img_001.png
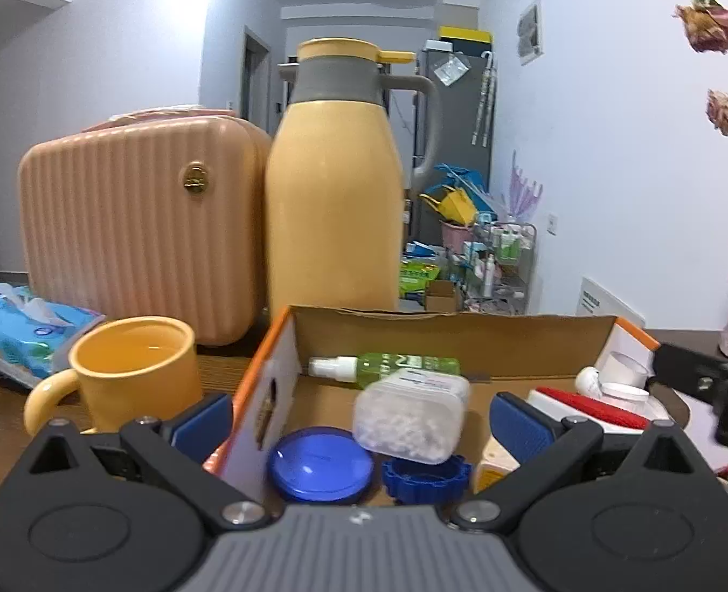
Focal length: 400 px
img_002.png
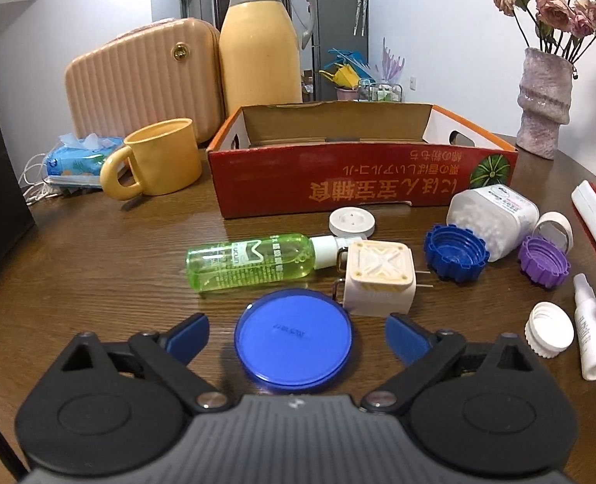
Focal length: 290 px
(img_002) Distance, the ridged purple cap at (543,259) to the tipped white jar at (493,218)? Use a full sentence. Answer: Measured in 3D, the distance from the ridged purple cap at (543,259) to the tipped white jar at (493,218) is 6.9 cm.
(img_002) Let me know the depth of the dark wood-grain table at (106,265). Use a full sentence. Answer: The dark wood-grain table at (106,265) has a depth from the camera of 23.0 cm.
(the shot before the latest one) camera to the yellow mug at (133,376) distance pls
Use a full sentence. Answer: The estimated depth of the yellow mug at (133,376) from the camera is 21.2 cm.
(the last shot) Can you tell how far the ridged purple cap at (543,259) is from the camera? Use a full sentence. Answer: The estimated depth of the ridged purple cap at (543,259) from the camera is 18.7 cm.
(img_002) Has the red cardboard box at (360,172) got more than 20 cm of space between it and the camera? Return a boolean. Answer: true
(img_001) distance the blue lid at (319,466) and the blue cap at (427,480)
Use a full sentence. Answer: The Euclidean distance from the blue lid at (319,466) to the blue cap at (427,480) measures 6.9 cm.
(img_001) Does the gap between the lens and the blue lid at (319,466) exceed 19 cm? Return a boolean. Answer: true
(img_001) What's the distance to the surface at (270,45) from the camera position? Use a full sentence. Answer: The depth at the surface at (270,45) is 345.1 cm.
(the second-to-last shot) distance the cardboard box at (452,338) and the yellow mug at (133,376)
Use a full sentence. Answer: The distance from the cardboard box at (452,338) to the yellow mug at (133,376) is 26.0 cm.
